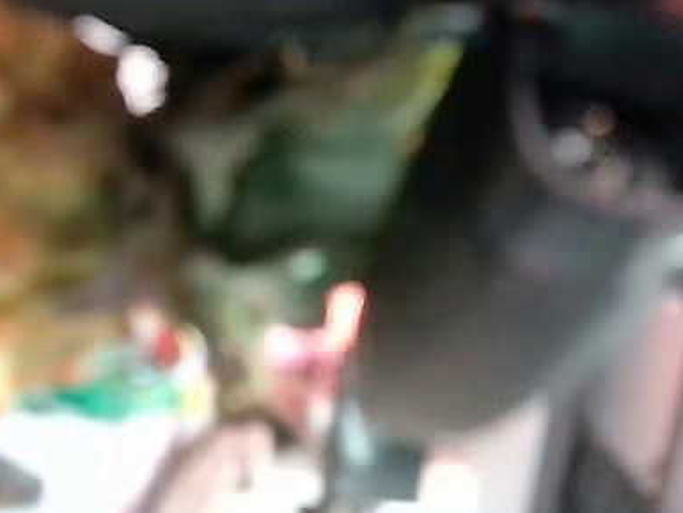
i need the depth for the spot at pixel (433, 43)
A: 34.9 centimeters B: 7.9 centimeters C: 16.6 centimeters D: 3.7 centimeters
B
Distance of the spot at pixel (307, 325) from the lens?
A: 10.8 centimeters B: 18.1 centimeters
A
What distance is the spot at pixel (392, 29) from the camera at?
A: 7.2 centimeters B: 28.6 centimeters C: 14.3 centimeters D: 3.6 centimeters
A
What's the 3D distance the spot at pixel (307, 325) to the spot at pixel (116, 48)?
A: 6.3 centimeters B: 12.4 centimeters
A
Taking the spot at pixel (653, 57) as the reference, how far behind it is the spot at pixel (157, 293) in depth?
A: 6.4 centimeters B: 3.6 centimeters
A
